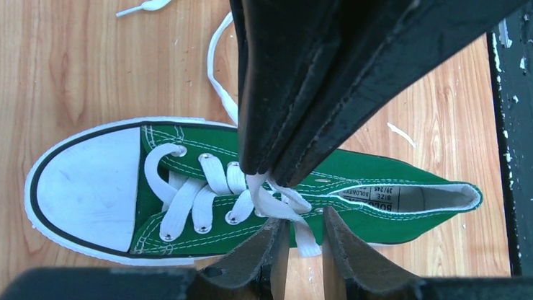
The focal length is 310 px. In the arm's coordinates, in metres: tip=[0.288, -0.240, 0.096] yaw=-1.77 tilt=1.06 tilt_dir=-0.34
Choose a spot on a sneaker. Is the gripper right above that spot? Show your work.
Sneaker: at (142, 198)
Where the gripper would land: (276, 216)
Offset right in the image: about -0.081 m
Offset up in the image: about 0.008 m
Image right, in the arm's axes = (cos(yaw), sin(yaw)) = (cos(-1.77), sin(-1.77)) = (-0.198, -0.980)
Image up, in the arm's axes = (-sin(yaw), cos(yaw)) = (0.980, -0.198)
Move = offset right * image right + offset up * image up = -0.081 * (-0.198, -0.980) + 0.008 * (0.980, -0.198) = (0.024, 0.078) m
Target = tip + move = (0.288, -0.240) + (0.024, 0.078) = (0.312, -0.162) m
Distance to move = sqrt(0.024^2 + 0.078^2) = 0.082 m
Lined up (within 0.02 m)? 0.082 >= 0.02, so no
